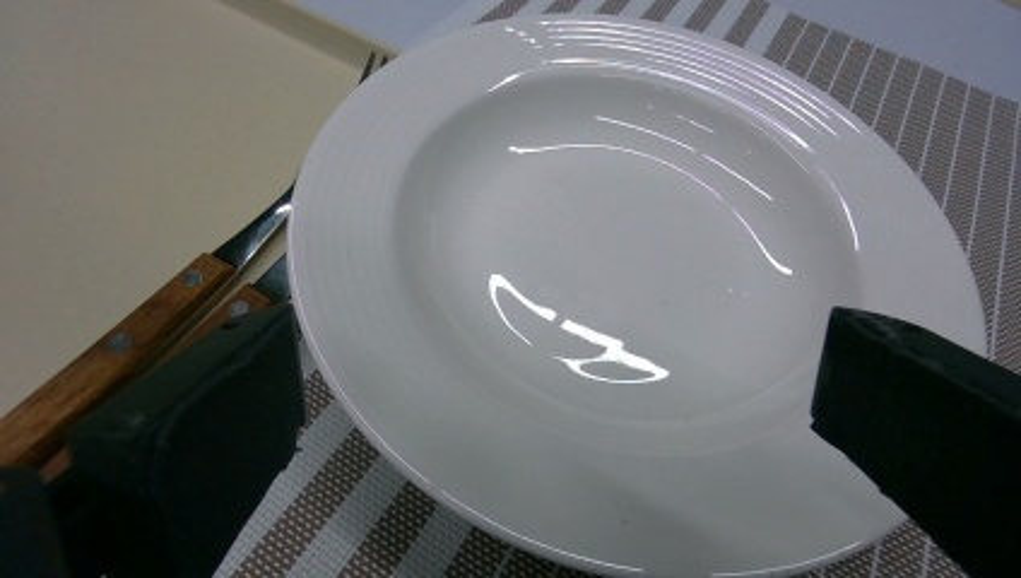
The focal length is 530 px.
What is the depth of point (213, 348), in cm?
7.0
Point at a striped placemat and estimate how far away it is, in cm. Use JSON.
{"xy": [345, 523], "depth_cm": 14.0}
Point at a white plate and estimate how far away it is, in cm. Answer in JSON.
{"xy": [600, 210], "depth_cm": 19.8}
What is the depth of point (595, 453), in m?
0.13
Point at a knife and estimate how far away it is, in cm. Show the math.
Location: (155, 326)
Endpoints: (134, 311), (168, 348)
Apparent size = √((168 − 134)² + (348 − 311)²) = 50 px
Physical size ≈ 1.4 cm
Distance from the camera = focal length × physical size / apparent size = 530 × 1.4 / 50 = 14.8 cm
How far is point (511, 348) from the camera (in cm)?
16.4
